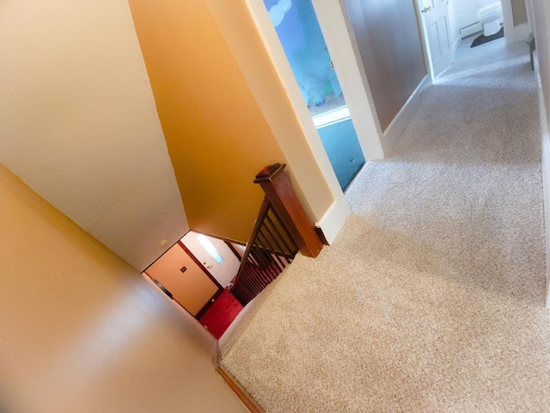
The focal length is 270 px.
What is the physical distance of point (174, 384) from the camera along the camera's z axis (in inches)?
50.1

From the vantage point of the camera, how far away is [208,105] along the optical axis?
1.79 m

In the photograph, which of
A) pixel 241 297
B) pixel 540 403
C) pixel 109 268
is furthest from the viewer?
pixel 241 297

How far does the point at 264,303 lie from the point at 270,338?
27 cm

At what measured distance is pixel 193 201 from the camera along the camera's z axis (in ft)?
10.4

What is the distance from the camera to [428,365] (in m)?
1.16

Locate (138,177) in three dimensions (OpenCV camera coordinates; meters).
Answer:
(-1.22, -0.26, 2.41)

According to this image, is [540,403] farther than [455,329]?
No

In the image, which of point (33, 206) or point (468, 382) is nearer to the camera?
point (468, 382)

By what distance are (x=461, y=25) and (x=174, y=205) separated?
246 inches

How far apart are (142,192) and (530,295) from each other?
9.22 feet

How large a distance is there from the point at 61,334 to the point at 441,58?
5.08 m

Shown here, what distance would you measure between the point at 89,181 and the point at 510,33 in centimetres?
508

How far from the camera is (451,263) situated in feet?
4.74

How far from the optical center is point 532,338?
1066 mm

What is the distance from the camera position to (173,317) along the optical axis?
7.22 ft

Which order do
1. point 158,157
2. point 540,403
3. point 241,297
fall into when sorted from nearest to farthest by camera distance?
point 540,403 < point 158,157 < point 241,297

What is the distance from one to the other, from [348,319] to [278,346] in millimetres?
443

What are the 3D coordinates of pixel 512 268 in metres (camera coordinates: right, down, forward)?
(1.13, 0.30, 1.28)

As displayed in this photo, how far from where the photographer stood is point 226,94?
5.32 feet

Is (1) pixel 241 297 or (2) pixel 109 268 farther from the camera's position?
(1) pixel 241 297

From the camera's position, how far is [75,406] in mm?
800

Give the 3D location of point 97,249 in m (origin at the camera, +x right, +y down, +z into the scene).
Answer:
(-1.29, 0.31, 1.96)
